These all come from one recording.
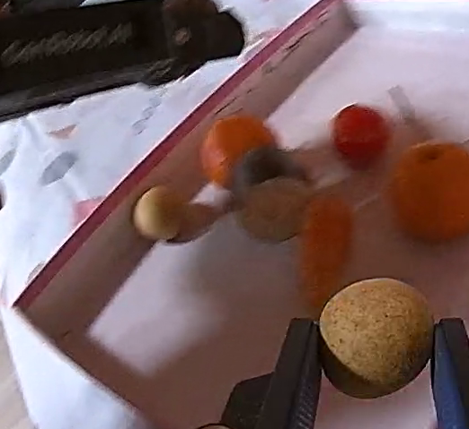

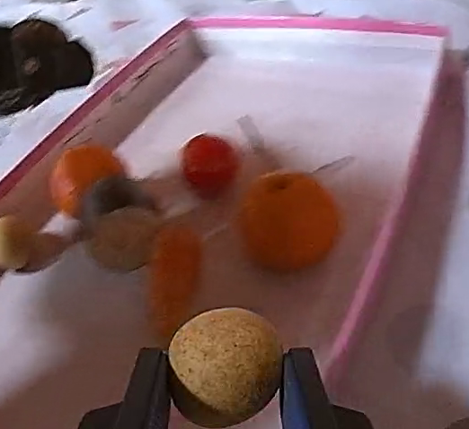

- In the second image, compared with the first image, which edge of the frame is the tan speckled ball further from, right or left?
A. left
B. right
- B
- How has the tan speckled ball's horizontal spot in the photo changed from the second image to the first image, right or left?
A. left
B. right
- B
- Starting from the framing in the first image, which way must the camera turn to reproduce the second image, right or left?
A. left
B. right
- B
